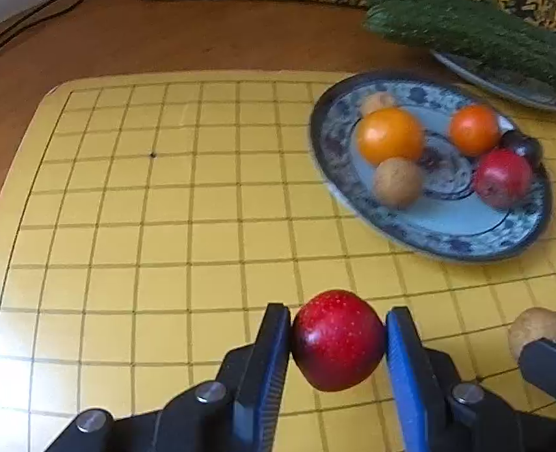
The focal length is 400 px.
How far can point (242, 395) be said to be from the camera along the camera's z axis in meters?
0.08

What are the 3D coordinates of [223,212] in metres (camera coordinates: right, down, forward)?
(-0.026, -0.006, 0.192)

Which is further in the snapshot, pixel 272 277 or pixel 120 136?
pixel 120 136

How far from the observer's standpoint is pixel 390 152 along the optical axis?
0.622 ft

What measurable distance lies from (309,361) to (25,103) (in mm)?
267

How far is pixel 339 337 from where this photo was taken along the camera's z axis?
0.357 feet

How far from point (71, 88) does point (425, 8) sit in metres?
0.26

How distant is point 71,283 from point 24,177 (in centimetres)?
8.1

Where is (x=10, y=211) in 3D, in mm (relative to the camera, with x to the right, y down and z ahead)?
(-148, -7, 183)

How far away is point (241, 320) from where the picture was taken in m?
0.16

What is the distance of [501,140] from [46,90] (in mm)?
313

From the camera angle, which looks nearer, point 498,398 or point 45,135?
point 498,398

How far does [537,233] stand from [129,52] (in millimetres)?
308

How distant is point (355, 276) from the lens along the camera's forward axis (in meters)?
0.18

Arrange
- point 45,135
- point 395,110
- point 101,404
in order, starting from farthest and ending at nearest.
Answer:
point 45,135 > point 395,110 > point 101,404

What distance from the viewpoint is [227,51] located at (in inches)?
11.20

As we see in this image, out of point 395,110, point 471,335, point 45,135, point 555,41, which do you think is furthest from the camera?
point 555,41

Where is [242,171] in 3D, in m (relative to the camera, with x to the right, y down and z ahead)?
(-0.019, -0.028, 0.208)

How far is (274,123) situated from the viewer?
0.761 feet

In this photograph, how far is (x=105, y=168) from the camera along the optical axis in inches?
8.01

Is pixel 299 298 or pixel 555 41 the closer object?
pixel 299 298

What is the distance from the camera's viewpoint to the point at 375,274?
7.00 inches

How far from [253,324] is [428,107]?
0.606 feet
